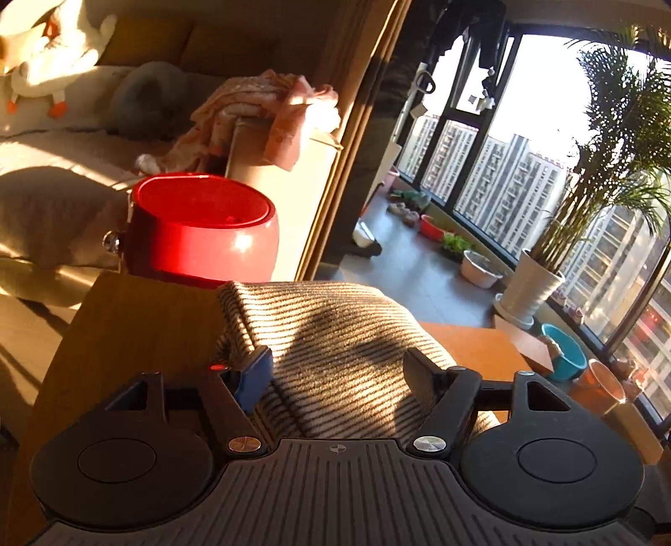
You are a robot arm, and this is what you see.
[request] Is the spot at <132, 348> less than 18 in away from where the picture was taken?
[reply] Yes.
[request] Can you tell how far the spot at <365, 107> is from the camera?
[reply] 32.2 in.
[request] Compute the depth of the spot at <419, 185> in camera coordinates.
[reply] 132.5 in.
[request] Find the depth of the spot at <254, 180>.
[reply] 24.7 in.
[request] What's the distance from my viewpoint to the spot at <378, 216>?
[reply] 103.3 in.
[request] How much distance separates the camera from the spot at <452, 249>?
[reply] 91.4 in.
[request] Judging from the image, how far is the spot at <365, 107> from the spot at <132, 348>?
[reply] 33.9 in.
[request] How far into the scene is the spot at <121, 165>, counting from the camera?
[reply] 25.6 in.
